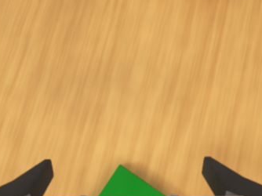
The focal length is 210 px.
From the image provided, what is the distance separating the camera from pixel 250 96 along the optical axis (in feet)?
0.644

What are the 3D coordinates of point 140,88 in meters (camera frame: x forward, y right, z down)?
(0.202, 0.009, -0.008)

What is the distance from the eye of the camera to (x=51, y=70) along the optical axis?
8.32 inches

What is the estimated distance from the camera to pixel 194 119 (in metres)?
0.192

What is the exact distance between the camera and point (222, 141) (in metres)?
0.185

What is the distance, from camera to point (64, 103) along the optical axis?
201mm

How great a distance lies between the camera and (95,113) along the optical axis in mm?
197

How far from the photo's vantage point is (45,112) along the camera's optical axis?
199 millimetres

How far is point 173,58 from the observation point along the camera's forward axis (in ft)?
0.688

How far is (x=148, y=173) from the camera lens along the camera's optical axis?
17.9cm
